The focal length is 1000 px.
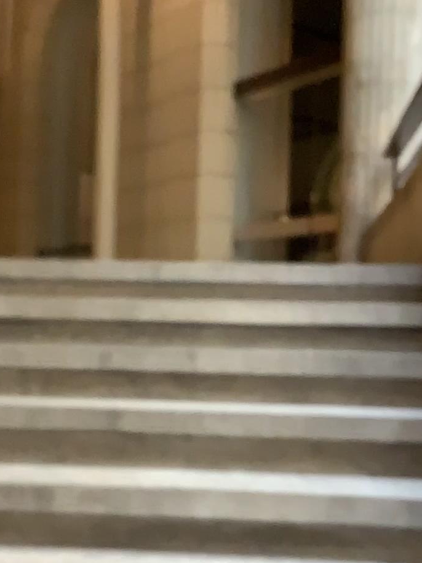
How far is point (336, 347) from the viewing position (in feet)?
9.84

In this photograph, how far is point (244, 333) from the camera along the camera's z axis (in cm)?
310

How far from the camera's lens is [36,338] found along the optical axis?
3086mm

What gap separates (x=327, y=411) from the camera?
257 centimetres

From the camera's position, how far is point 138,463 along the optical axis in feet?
7.87

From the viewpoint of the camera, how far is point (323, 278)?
11.7 ft

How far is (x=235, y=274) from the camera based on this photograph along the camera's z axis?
11.9ft

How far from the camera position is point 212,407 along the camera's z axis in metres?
2.58

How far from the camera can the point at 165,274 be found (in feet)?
12.0
